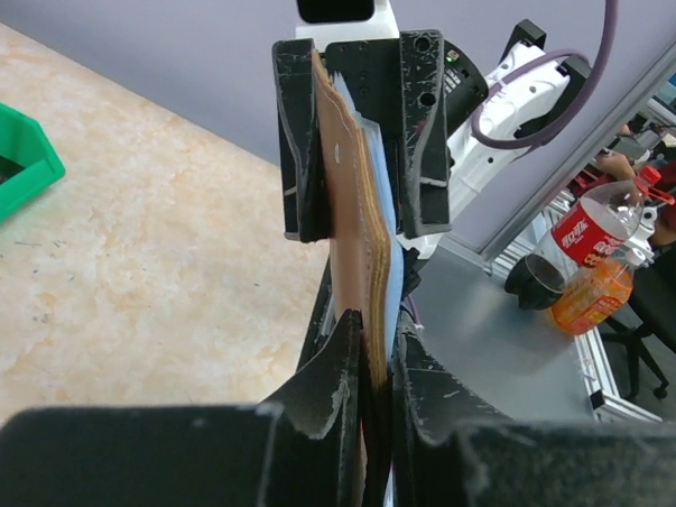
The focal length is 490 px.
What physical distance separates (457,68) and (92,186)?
0.52m

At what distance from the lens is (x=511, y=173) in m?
0.87

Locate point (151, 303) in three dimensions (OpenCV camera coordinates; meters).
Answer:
(-0.213, 0.058, 0.575)

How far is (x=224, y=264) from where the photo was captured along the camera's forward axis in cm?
66.6

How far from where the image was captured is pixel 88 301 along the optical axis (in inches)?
21.37

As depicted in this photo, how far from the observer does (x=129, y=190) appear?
68.0 centimetres

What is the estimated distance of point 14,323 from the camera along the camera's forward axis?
19.38 inches

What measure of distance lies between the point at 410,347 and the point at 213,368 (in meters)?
0.48

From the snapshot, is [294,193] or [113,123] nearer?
[294,193]

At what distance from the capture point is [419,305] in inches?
30.92

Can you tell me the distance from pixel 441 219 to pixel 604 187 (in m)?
0.69

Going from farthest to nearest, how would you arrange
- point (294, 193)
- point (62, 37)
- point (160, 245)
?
point (62, 37), point (160, 245), point (294, 193)

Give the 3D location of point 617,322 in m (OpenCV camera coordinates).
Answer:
(1.550, 0.383, 2.558)

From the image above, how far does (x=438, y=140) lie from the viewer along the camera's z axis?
238 mm

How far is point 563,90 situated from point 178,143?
0.58 meters

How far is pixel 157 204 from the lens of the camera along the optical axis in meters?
0.68

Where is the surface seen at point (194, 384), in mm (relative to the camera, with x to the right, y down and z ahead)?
(-153, 140, 531)

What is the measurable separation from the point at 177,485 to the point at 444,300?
2.680ft

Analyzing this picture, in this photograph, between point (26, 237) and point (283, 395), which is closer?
point (283, 395)

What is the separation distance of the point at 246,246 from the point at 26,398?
32.7 centimetres

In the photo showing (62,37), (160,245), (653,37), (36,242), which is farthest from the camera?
(62,37)

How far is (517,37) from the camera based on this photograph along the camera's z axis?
1.579ft

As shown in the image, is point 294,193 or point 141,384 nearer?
point 294,193
